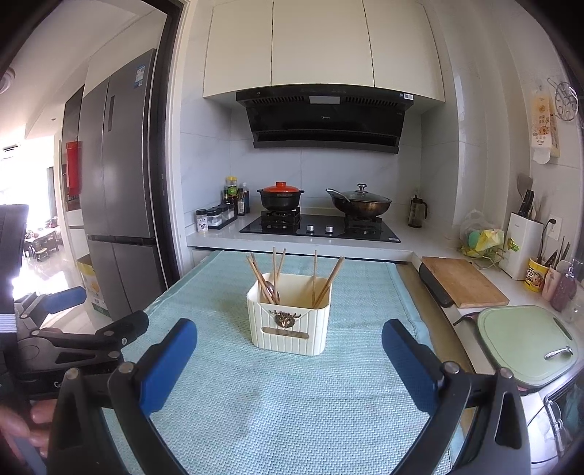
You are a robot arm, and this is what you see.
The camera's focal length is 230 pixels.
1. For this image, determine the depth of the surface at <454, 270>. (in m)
0.599 meters
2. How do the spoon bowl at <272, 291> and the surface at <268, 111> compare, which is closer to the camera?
The spoon bowl at <272, 291>
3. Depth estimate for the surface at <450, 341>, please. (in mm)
421 millimeters
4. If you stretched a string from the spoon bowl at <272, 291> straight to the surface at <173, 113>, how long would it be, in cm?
87.2 centimeters
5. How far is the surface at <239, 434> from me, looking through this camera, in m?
0.258 meters
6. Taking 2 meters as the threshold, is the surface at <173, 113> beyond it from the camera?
No
